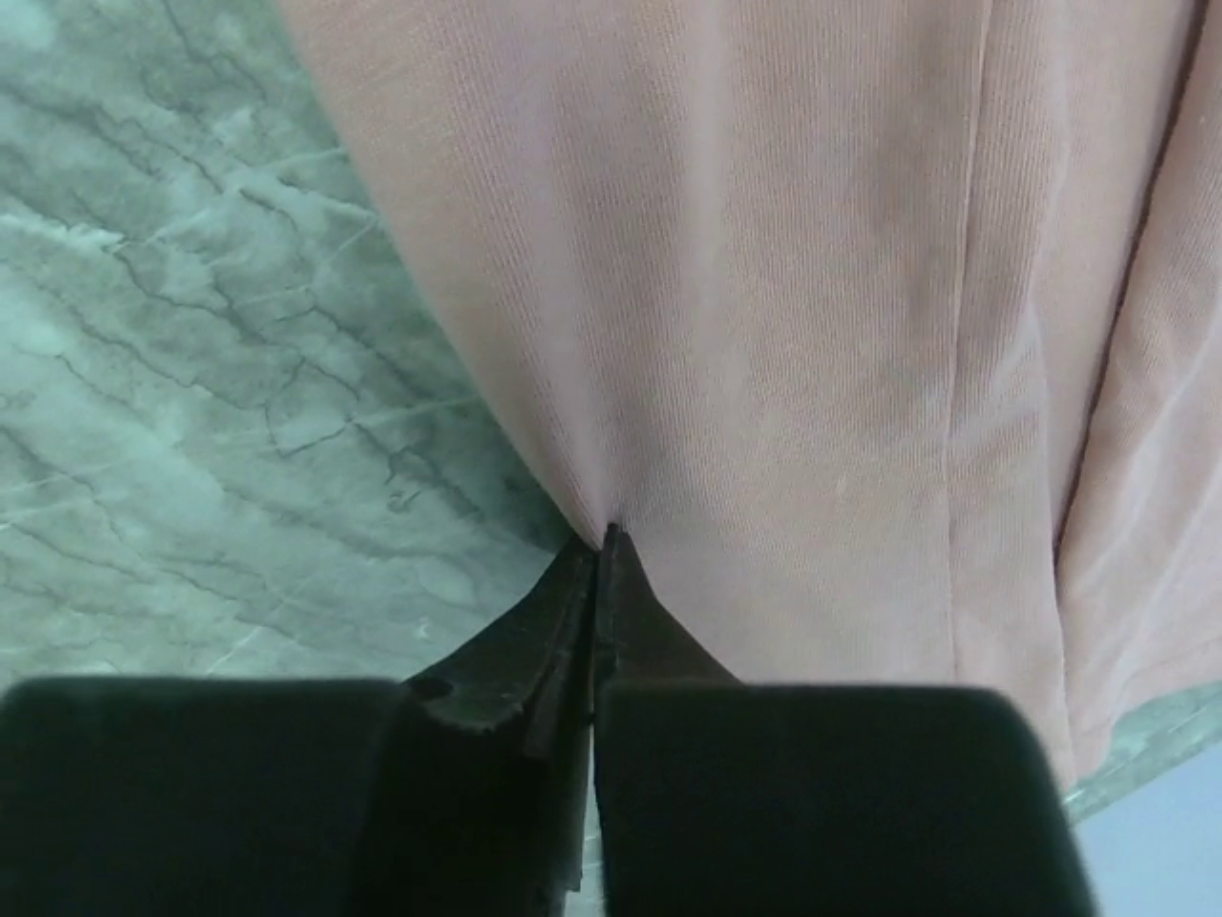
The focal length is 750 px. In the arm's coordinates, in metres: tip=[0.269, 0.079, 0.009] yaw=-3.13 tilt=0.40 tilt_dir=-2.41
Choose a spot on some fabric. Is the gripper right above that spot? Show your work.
Fabric: at (795, 277)
Spot straight below the gripper: (599, 548)
Gap right in the image ≈ 0.037 m
Gap up in the image ≈ 0.052 m
Image right, in the arm's axes = (cos(yaw), sin(yaw)) = (cos(-3.13), sin(-3.13)) = (-1.000, -0.012)
Image up, in the arm's axes = (-sin(yaw), cos(yaw)) = (0.012, -1.000)
Move = gap right · image right + gap up · image up = 0.037 · (-1.000, -0.012) + 0.052 · (0.012, -1.000) = (-0.036, -0.052) m
Goal = tip + move = (0.269, 0.079) + (-0.036, -0.052) = (0.233, 0.027) m
Distance to move = √((-0.036)² + (-0.052)²) = 0.063 m
Lined up (within 0.02 m)? 0.063 ≥ 0.02, so no
